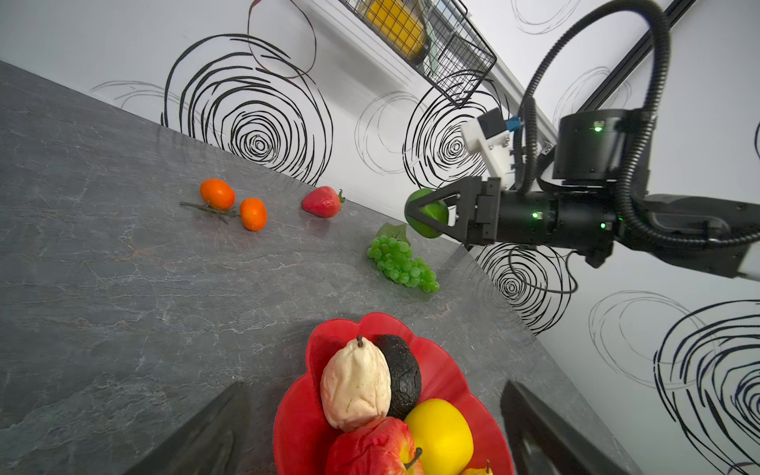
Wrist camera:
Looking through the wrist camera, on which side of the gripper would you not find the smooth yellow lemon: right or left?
Left
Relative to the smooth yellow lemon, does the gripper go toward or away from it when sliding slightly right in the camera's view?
Toward
